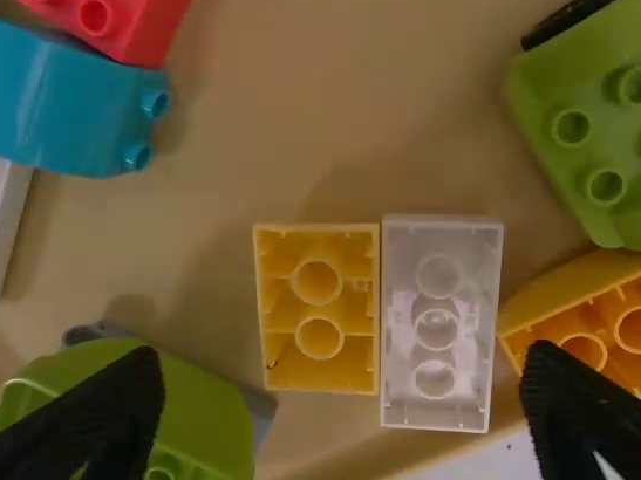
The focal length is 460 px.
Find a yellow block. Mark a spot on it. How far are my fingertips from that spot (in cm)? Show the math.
Where the fingertips would meet: pixel (343, 369), depth ≈ 9.5 cm
Yellow block: pixel (286, 322), depth ≈ 12.7 cm
Forward = object depth − fingertip depth = 12.7 − 9.5 = 3.2 cm
Right of the fingertips ≈ -1.6 cm
Down from the fingertips ≈ -0.1 cm
Distance = √(forward² + right² + down²) = √(3.2² + (-1.6)² + (-0.1)²) = 3.6 cm
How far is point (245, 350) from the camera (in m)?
0.15
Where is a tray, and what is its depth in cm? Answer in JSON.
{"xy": [355, 59], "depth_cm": 12.9}
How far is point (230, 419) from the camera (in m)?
0.13
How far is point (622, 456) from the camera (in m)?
0.06
